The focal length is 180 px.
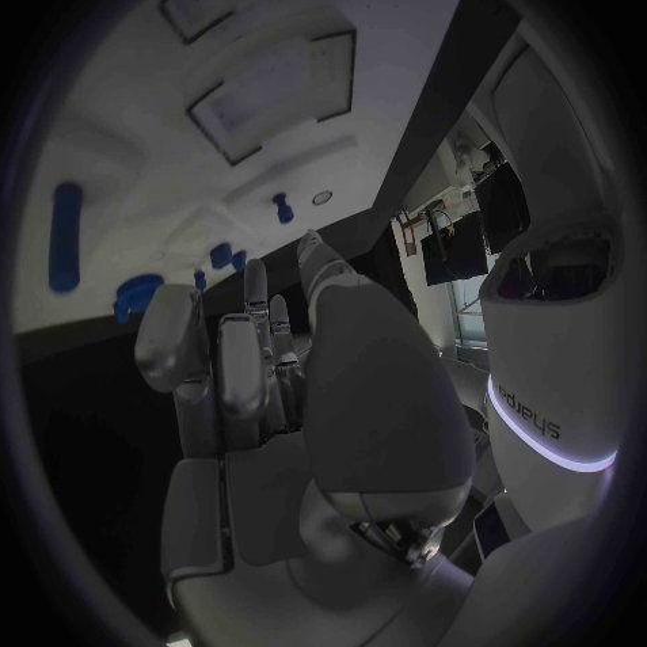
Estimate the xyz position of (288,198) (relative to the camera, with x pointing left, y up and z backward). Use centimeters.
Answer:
(3.2, 9.2, -15.1)

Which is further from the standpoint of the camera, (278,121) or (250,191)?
(250,191)

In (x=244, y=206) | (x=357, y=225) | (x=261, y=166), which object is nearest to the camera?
(x=261, y=166)

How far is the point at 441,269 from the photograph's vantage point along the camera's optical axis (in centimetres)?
121.4

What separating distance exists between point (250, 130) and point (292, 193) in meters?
0.086

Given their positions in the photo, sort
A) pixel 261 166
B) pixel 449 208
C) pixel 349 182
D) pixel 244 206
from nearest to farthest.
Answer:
pixel 261 166, pixel 244 206, pixel 349 182, pixel 449 208

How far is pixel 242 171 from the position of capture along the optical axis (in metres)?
0.101

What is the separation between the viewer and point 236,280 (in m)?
0.339

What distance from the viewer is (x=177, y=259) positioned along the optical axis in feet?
0.488

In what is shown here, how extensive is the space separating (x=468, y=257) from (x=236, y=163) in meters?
1.399

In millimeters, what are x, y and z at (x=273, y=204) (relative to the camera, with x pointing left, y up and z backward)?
(45, 87, -149)

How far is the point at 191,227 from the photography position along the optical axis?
0.120 meters

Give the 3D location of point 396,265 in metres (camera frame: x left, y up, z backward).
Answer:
(-0.681, 0.432, -1.584)

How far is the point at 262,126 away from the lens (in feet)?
0.208

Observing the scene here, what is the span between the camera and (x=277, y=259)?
335 millimetres

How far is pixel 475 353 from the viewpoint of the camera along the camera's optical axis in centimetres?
296.0

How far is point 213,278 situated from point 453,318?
4.060 m

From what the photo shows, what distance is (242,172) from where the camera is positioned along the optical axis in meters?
0.102

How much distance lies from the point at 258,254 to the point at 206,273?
8.0cm

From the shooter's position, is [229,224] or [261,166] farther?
[229,224]

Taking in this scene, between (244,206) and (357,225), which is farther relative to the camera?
(357,225)

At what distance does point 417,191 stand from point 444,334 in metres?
2.934

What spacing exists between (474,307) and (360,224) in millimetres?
3306
